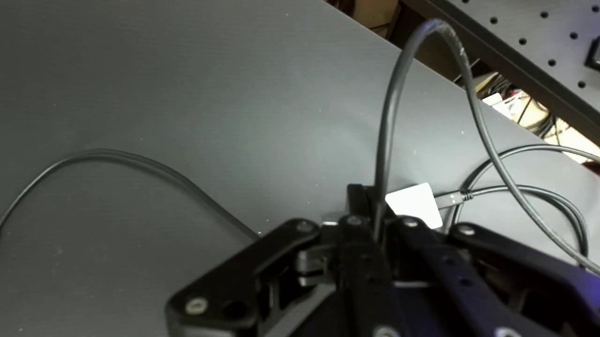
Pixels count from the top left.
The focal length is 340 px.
[request] Determine whether point x=385, y=319 is located at a distance greater than 1 inch from the camera.
[reply] yes
[request] Quick one: point x=185, y=54 nearer the lens than the white charger plug block near x=415, y=204?
[reply] no
[request] depth from camera for point x=447, y=128
Reply in plain English.
[reply] Somewhere near 12 inches.
[request] dist point x=447, y=128 to the white charger plug block near x=415, y=204? Reply in plain English.
[reply] 3 inches or so.
[request] How far off is point x=165, y=218 from whoever took this picture? Reply in plain English.
[reply] It's about 13 inches away.
[request] Let me check the distance from point x=165, y=218 to point x=436, y=145. Reply in plain English.
[reply] They're about 10 inches apart.
[request] How far into the scene is point x=436, y=145, counting from the camera? Reply in plain English.
[reply] 12 inches from the camera.
